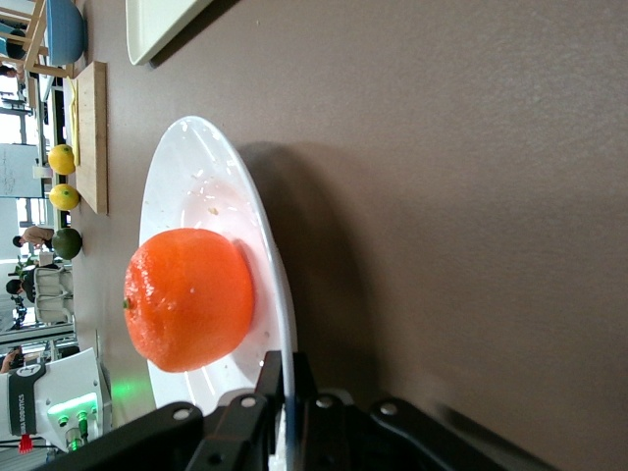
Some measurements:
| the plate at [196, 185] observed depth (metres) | 0.23 |
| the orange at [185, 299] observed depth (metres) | 0.17 |
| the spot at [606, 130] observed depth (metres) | 0.08 |
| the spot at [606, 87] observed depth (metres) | 0.08 |
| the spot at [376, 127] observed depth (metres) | 0.14 |
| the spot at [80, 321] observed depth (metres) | 1.13 |
